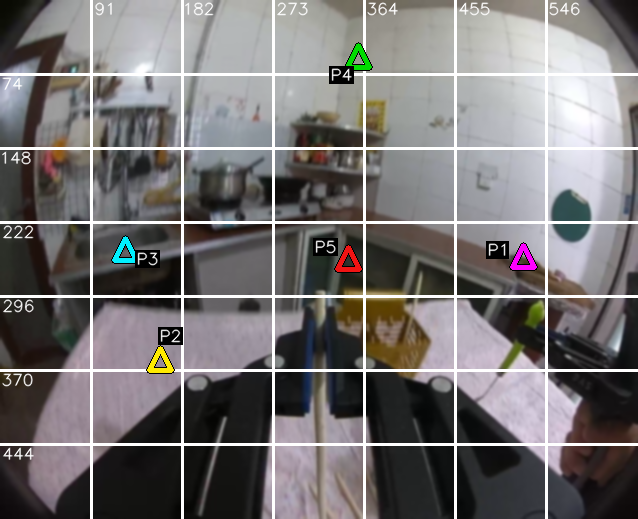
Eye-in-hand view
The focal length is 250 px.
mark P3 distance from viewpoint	0.72 m
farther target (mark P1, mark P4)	mark P4
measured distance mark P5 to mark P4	1.85 m
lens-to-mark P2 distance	0.34 m
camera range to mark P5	1.59 m
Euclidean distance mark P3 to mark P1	2.19 m
